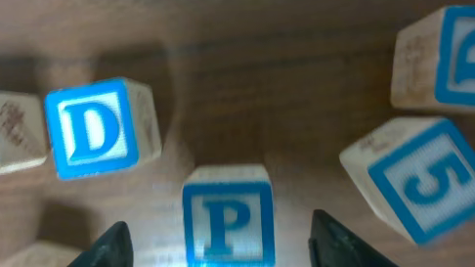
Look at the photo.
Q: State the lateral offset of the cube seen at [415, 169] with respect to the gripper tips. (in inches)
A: right 2.5
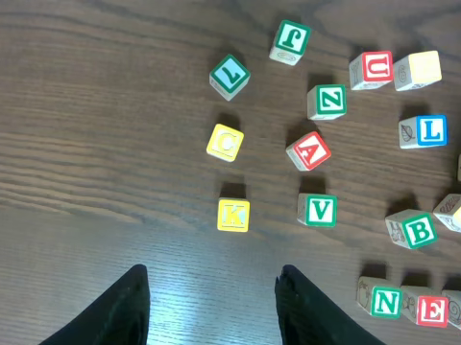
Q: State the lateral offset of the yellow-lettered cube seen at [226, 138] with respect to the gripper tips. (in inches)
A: right 0.6
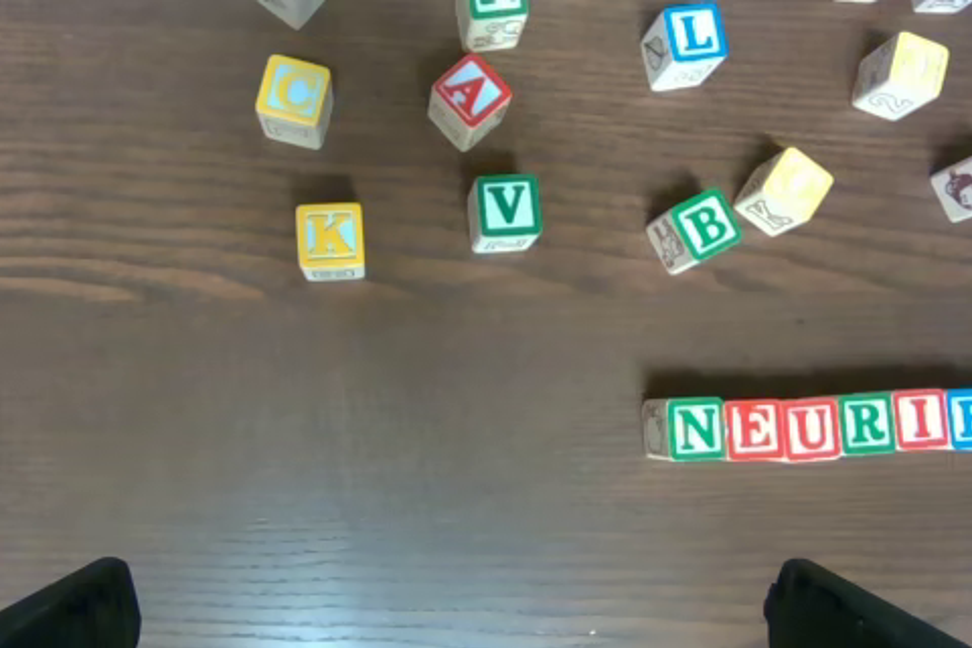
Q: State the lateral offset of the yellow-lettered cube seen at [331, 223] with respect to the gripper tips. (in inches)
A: left 2.1
